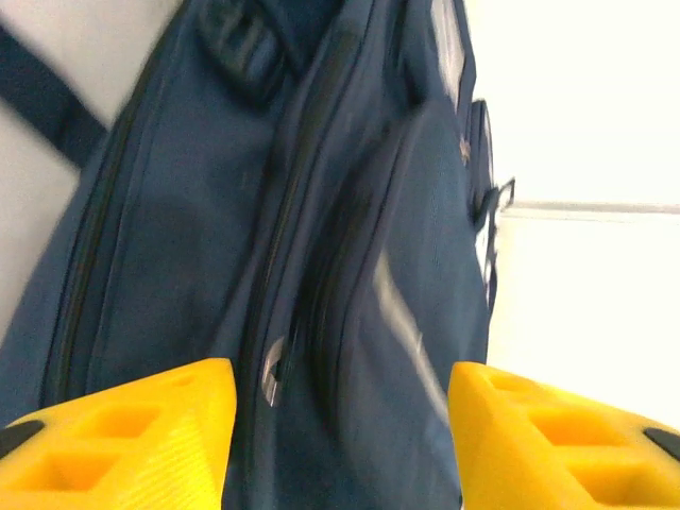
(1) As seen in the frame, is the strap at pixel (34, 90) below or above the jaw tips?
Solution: above
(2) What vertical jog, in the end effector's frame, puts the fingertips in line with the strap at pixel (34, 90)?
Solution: up: 2.0 inches
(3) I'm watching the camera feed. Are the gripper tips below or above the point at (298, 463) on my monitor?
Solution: above
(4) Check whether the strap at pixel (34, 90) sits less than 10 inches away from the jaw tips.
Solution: yes
